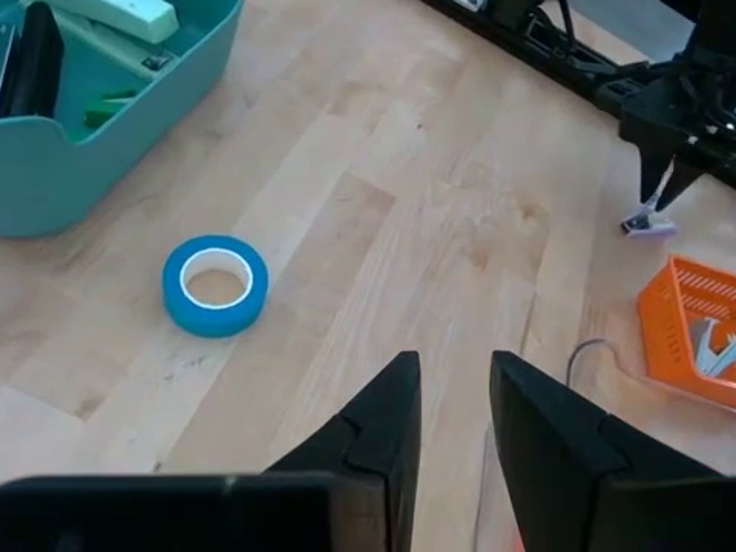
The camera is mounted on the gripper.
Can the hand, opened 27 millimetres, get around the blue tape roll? no
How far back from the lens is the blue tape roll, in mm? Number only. 315
